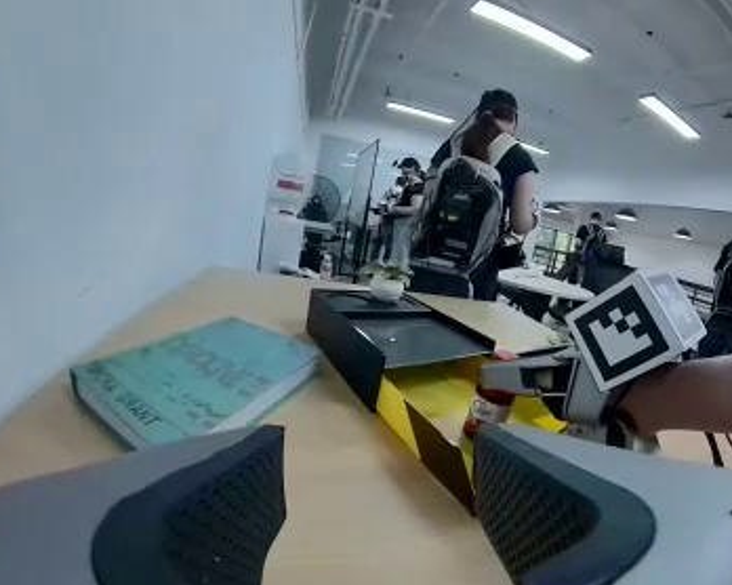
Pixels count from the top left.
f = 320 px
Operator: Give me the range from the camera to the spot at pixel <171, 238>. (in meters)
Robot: 0.696 meters
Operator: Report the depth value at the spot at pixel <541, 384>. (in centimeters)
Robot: 25.6 centimeters
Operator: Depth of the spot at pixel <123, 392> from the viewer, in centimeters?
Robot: 25.9 centimeters
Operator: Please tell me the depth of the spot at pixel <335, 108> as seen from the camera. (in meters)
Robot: 4.799 meters
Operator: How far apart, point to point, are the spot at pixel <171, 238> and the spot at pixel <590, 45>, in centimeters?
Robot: 478.2 centimeters
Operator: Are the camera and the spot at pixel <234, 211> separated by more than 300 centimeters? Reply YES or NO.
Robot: NO
